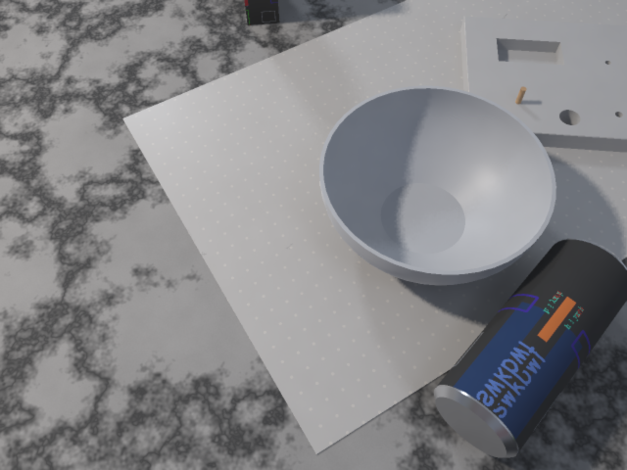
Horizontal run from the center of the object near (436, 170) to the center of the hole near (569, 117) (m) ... 0.145 meters
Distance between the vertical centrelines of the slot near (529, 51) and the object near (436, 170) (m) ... 0.187 meters
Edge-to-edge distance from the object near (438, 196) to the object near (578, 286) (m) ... 0.012 meters
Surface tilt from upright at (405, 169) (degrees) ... 60 deg
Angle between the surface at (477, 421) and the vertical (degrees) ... 1 deg
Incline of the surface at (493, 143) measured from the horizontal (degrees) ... 59 deg
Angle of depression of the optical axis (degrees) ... 59 deg
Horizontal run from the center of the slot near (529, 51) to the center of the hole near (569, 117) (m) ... 0.075 meters
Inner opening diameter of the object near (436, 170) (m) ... 0.143 meters
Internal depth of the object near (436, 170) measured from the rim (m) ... 0.055 meters
